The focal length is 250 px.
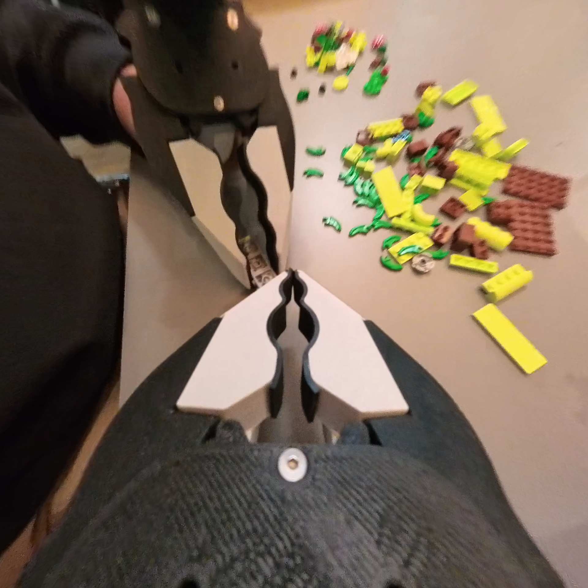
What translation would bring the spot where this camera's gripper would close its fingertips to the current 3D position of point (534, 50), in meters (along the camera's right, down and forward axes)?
(0.268, -0.258, 0.123)

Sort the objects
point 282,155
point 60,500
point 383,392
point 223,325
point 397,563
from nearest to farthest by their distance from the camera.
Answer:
1. point 397,563
2. point 383,392
3. point 223,325
4. point 282,155
5. point 60,500

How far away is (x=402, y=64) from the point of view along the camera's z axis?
0.28m

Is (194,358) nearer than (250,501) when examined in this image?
No

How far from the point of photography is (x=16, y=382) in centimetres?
14.3

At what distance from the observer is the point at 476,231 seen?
197 mm

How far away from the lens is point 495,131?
23.5 centimetres

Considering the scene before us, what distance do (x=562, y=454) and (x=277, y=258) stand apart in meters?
0.21

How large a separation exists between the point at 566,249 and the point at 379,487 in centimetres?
25.7

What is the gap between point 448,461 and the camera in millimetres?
54

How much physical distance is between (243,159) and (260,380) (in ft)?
0.47

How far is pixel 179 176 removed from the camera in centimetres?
14.6

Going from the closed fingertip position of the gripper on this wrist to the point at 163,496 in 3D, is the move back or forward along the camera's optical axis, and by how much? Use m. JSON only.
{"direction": "back", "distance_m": 0.107}

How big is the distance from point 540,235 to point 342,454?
24.5 cm

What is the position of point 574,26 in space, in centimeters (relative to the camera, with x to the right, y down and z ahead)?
(32.3, -30.8, 28.4)

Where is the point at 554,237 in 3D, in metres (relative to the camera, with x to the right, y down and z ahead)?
(0.209, -0.045, 0.198)

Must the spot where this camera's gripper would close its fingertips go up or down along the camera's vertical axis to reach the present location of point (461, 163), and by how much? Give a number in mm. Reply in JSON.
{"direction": "up", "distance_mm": 105}

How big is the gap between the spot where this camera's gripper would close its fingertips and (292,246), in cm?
6.4

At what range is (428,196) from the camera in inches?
8.63

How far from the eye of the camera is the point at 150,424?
61mm

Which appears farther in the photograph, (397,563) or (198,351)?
(198,351)

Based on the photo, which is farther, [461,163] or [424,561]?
[461,163]

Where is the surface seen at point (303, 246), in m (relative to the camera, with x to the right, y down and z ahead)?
(0.008, -0.040, 0.210)

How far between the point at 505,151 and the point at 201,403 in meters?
0.31

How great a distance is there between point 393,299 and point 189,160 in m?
0.17

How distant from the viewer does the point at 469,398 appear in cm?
16.2

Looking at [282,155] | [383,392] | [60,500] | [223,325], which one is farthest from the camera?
[60,500]
